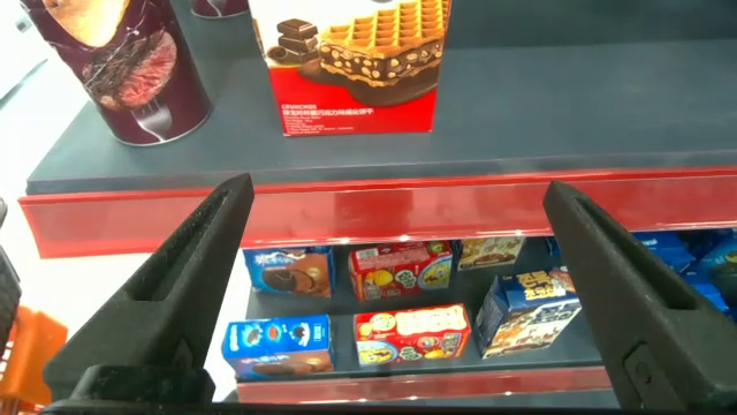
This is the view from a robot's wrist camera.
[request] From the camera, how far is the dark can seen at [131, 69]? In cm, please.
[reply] The depth is 21.1 centimetres.
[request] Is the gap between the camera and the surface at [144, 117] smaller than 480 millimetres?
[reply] yes
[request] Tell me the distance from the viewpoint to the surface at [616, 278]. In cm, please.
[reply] Roughly 9.0 centimetres.
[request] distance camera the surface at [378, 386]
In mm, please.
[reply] The surface at [378, 386] sits about 526 millimetres away.
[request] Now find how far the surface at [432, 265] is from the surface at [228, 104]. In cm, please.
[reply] Around 37.4 centimetres.
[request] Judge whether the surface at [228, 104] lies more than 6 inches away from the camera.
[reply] yes
